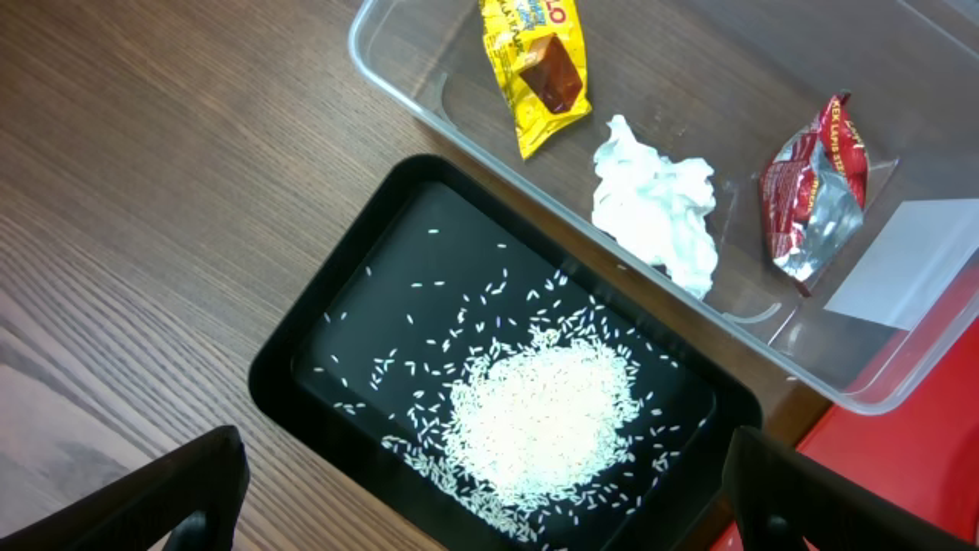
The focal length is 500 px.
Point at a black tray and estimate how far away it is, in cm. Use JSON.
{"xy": [344, 328], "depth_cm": 33.4}
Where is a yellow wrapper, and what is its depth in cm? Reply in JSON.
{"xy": [522, 22], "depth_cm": 27.0}
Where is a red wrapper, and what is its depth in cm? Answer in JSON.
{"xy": [814, 176], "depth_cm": 27.7}
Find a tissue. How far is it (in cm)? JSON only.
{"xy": [653, 193], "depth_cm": 29.5}
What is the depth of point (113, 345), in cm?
33.9
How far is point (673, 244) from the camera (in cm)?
29.0
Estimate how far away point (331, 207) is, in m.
0.333
